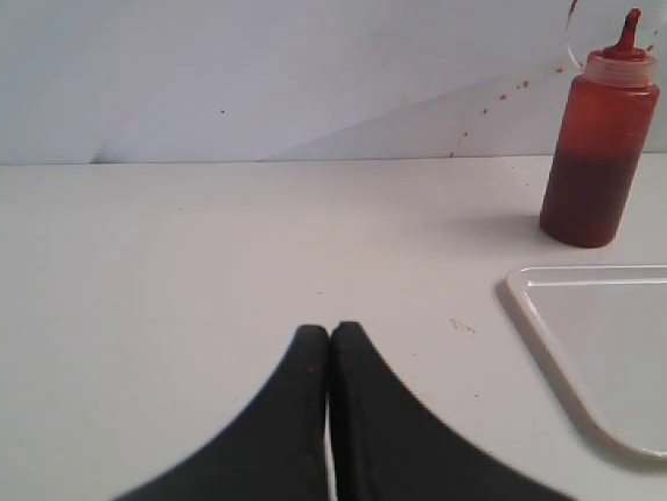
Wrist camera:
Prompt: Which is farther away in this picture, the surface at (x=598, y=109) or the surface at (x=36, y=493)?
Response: surface at (x=598, y=109)

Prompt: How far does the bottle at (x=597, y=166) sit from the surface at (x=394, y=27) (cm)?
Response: 26

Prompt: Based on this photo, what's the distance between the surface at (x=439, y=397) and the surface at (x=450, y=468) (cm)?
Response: 31

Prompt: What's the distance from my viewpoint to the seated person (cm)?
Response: Not in the image

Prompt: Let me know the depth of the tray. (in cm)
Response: 43

